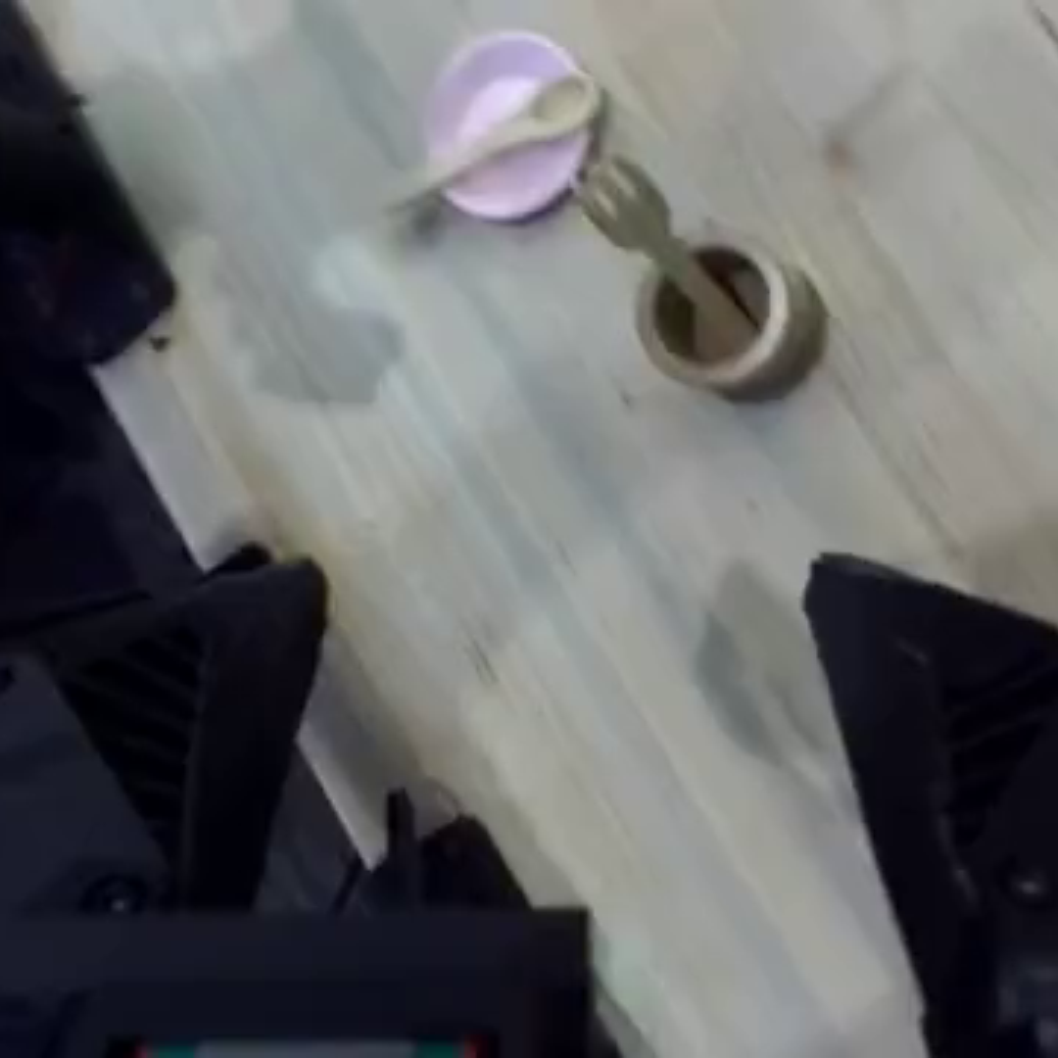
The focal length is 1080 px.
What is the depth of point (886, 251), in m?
0.425
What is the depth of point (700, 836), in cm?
46.8
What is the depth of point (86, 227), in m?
0.550
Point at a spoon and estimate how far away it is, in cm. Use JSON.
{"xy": [562, 107], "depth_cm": 45.1}
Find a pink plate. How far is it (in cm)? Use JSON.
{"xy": [498, 72], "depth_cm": 47.1}
